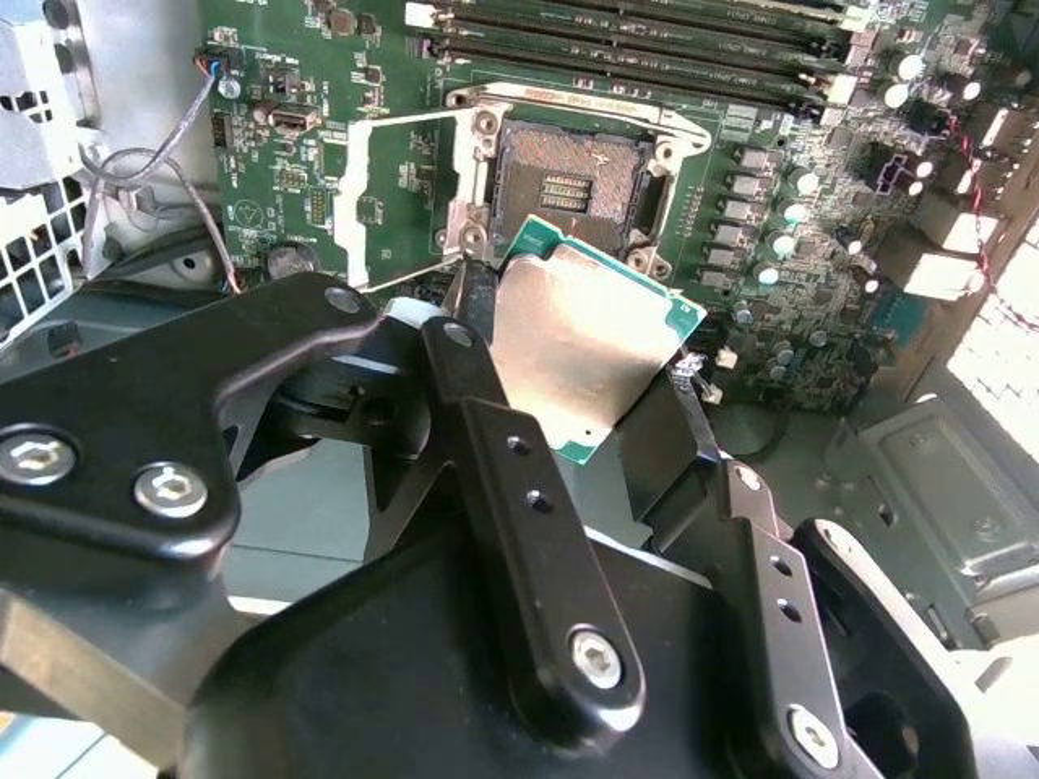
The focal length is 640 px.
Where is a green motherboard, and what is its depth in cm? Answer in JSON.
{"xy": [832, 109], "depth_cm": 22.6}
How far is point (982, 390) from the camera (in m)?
0.241
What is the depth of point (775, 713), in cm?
6.8
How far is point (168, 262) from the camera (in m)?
0.299
